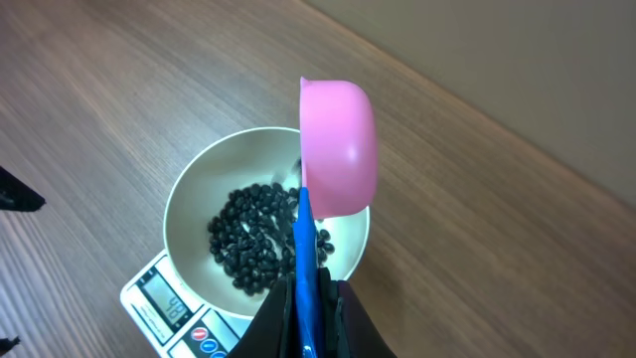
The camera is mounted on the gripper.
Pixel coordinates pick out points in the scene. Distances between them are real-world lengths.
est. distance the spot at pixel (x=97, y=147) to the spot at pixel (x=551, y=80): 55 cm
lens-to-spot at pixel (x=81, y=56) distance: 48 cm
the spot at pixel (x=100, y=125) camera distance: 42 cm
